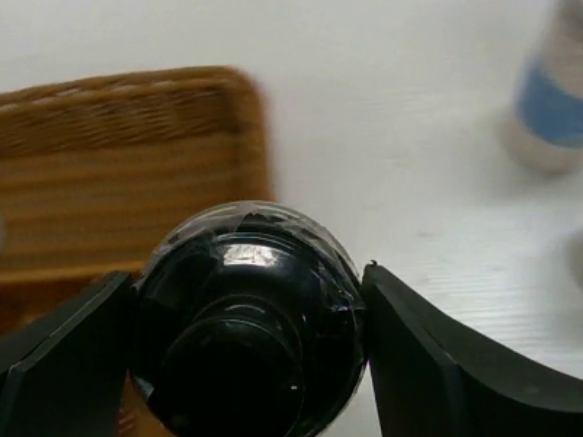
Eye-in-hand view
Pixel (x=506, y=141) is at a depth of 369mm.
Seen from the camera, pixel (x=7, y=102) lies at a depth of 375mm.
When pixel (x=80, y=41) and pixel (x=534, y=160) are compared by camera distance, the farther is pixel (x=80, y=41).
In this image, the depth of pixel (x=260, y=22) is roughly 439mm.
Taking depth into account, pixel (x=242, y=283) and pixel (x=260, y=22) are 355mm apart.
